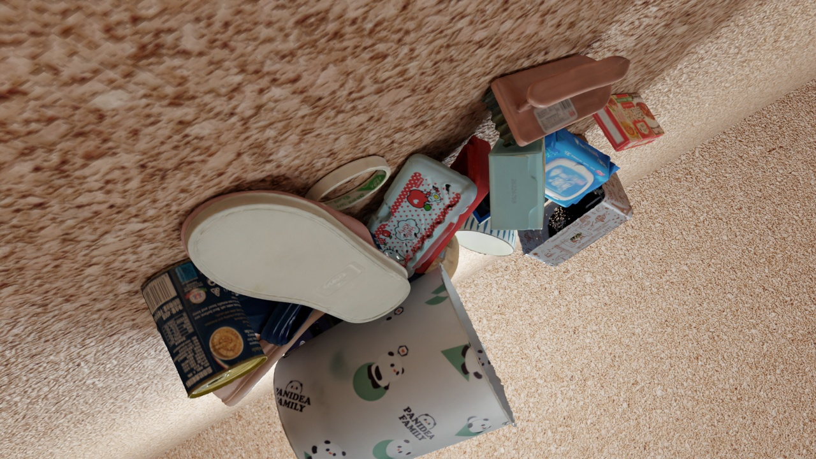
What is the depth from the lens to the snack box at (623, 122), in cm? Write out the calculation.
Edge pixels: (612, 94), (645, 144)
Actual size parallel to the image plane ≈ 8.5 cm
Size in the image = √((645 − 612)² + (144 − 94)²) = 60 px
Focal length ≈ 580 px
Depth = focal length × actual size ÷ size in the image = 580 × 8.5 ÷ 60 = 82.2 cm
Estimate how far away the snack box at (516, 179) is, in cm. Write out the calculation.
Edge pixels: (516, 145), (516, 230)
Actual size parallel to the image plane ≈ 8.9 cm
Size in the image = 230 − 145 = 85 px
Depth = focal length × actual size ÷ size in the image = 580 × 8.9 ÷ 85 = 60.7 cm
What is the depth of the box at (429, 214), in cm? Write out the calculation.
Edge pixels: (477, 137), (386, 255)
Actual size parallel to the image plane ≈ 17.2 cm
Size in the image = √((477 − 386)² + (255 − 137)²) = 149 px
Depth = focal length × actual size ÷ size in the image = 580 × 17.2 ÷ 149 = 67.0 cm
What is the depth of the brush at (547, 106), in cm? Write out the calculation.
Edge pixels: (493, 120), (628, 59)
Actual size parallel to the image plane ≈ 13.8 cm
Size in the image = √((628 − 493)² + (120 − 59)²) = 148 px
Depth = focal length × actual size ÷ size in the image = 580 × 13.8 ÷ 148 = 54.1 cm
